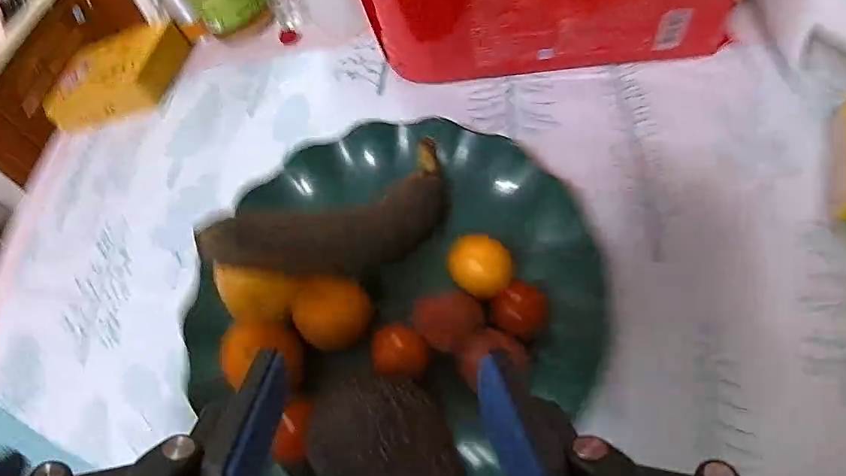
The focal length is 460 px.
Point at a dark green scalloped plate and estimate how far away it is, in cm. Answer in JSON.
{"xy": [503, 194], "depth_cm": 25.5}
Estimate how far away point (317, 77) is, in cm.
37.0
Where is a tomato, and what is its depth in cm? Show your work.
Pixel: (520, 310)
Endpoints: (508, 332), (531, 285)
Apparent size = sqrt((531 - 508)^2 + (332 - 285)^2) = 52 px
Actual size ≈ 2.5 cm
Distance = focal length * actual size / apparent size = 460 * 2.5 / 52 = 22.1 cm
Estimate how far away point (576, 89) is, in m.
0.295
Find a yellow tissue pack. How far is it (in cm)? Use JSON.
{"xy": [119, 75], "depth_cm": 39.8}
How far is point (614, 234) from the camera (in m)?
0.242
